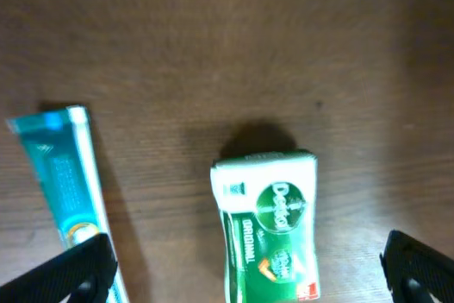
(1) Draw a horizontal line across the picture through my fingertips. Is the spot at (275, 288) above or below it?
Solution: Below
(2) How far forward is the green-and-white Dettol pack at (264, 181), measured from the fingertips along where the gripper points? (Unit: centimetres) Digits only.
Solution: 5.0
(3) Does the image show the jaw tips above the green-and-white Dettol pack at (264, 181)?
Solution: No
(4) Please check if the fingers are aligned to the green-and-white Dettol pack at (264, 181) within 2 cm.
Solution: Yes
